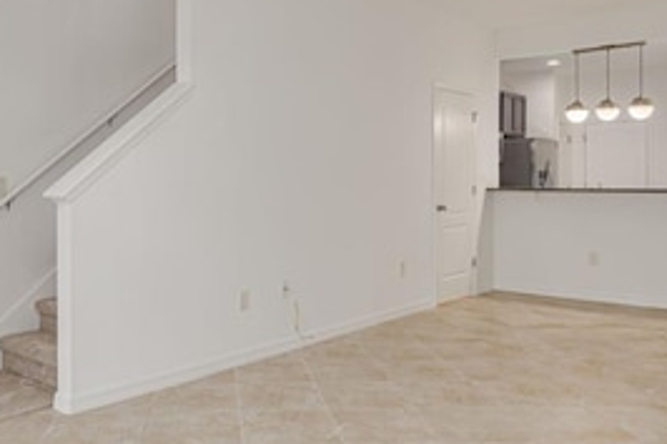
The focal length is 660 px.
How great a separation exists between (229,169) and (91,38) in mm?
1441

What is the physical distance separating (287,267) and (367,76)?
1.74m

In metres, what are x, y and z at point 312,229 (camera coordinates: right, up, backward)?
(-0.19, -0.04, -4.74)

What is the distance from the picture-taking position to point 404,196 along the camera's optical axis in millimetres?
5755

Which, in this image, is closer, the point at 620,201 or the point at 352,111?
the point at 352,111

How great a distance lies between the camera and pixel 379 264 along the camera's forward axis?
548 centimetres

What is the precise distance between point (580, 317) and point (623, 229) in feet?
4.03

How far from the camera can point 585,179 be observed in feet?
29.8

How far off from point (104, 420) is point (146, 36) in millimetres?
2916

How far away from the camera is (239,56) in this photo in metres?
4.04

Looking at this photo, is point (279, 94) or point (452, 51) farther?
point (452, 51)

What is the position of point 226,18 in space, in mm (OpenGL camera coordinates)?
(-679, 1268, -3935)

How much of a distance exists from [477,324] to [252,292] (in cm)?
217

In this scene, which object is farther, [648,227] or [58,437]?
[648,227]

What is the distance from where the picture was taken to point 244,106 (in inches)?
162

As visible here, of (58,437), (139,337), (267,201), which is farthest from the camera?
(267,201)

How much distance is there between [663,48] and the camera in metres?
7.25

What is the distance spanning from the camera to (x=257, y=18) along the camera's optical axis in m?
4.16

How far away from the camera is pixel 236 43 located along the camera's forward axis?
4.01m

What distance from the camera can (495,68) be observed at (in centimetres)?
718

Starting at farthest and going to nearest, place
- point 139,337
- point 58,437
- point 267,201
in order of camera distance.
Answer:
point 267,201 → point 139,337 → point 58,437

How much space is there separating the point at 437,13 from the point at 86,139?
138 inches

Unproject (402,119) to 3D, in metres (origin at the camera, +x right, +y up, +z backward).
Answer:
(0.55, 0.90, -5.70)
